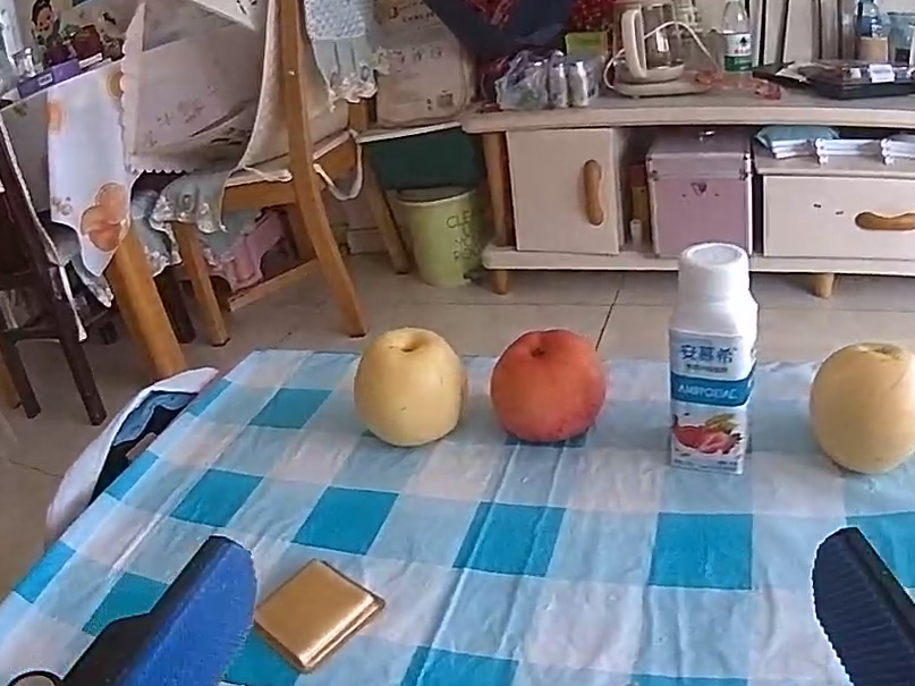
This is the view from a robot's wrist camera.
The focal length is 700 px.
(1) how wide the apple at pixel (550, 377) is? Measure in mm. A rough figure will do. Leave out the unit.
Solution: 76
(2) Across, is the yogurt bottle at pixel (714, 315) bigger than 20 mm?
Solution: Yes
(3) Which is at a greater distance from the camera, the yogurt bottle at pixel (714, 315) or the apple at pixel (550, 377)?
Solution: apple
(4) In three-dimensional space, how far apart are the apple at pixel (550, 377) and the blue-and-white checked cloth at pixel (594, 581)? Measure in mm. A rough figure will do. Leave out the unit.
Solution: 138
